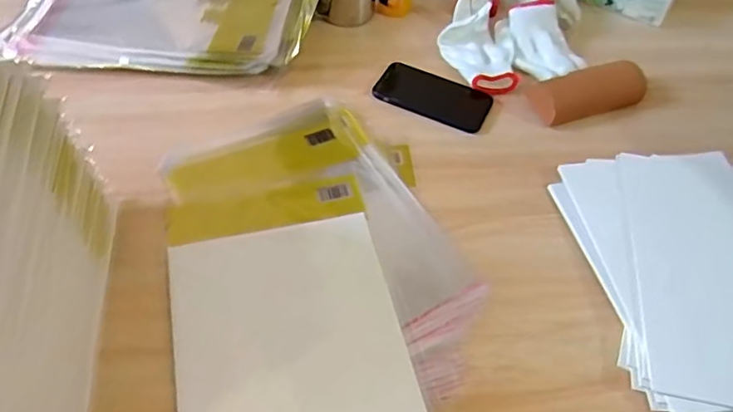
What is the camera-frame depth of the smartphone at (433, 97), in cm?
74.5
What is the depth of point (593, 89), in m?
0.706
